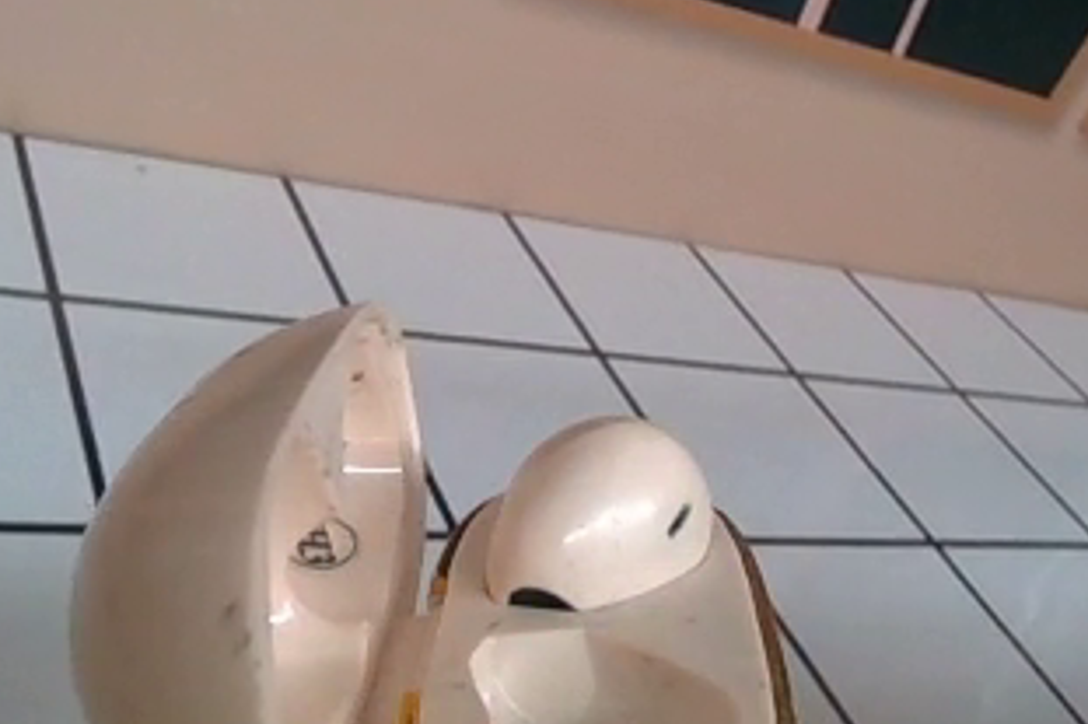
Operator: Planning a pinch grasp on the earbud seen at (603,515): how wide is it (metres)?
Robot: 0.015 meters
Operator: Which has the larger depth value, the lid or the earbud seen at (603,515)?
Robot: the earbud
